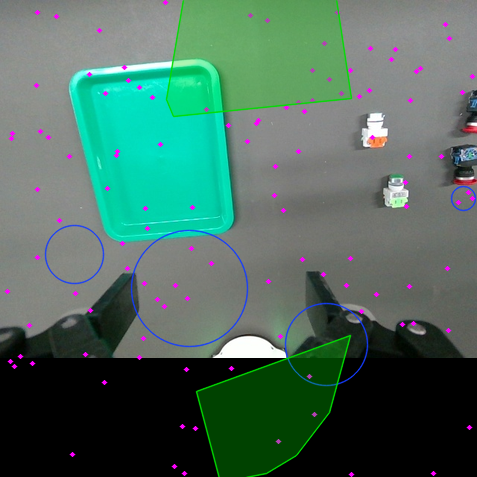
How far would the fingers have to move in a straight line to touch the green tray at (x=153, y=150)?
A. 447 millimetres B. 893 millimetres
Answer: A. 447 millimetres
